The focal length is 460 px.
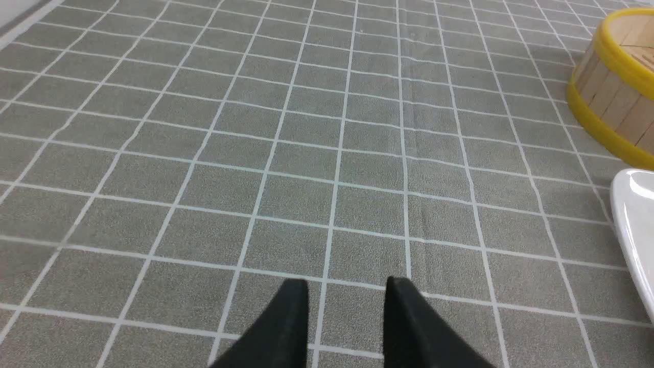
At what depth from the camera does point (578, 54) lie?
1.693 ft

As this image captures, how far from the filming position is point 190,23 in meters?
0.452

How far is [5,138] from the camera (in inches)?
11.88

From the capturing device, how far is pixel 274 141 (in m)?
0.335

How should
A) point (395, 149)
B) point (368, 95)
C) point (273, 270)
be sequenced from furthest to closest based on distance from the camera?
point (368, 95) > point (395, 149) > point (273, 270)

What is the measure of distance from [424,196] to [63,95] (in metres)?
0.272

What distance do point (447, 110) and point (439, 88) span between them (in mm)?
36

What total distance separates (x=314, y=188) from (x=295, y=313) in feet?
0.697

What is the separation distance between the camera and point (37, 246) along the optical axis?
0.246 metres

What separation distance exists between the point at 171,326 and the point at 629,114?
0.363 m

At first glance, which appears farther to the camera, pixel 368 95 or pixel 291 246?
pixel 368 95

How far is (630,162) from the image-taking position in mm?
370

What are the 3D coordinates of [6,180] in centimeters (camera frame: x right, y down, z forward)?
(-19.3, -0.6, 27.7)

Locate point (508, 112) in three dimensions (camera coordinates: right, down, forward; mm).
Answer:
(156, -68, 405)

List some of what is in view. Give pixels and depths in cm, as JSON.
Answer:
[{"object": "steamer", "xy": [612, 87], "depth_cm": 37.3}]

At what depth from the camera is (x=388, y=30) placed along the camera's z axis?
1.631 feet

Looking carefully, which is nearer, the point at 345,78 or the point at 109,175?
the point at 109,175

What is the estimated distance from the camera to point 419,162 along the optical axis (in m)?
0.339
